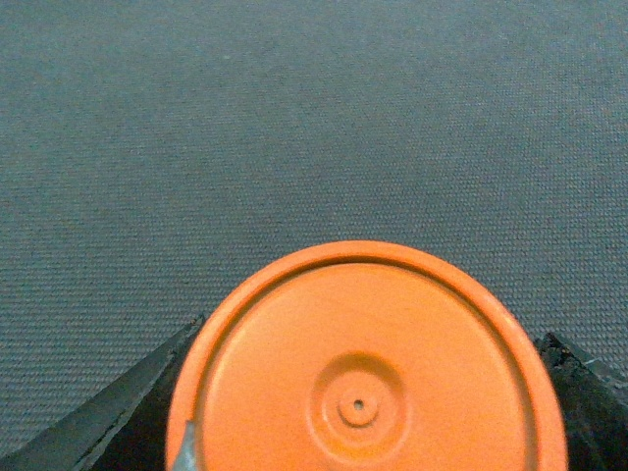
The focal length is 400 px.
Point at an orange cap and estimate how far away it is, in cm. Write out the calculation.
Location: (358, 355)
Edges: (188, 356), (537, 356)
Size in pixels = 537 - 188 = 349 px
Physical size ≈ 5.9 cm
Distance = focal length * physical size / size in pixels = 400 * 5.9 / 349 = 6.8 cm
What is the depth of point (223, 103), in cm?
21.8
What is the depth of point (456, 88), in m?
0.214
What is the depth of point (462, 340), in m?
0.068
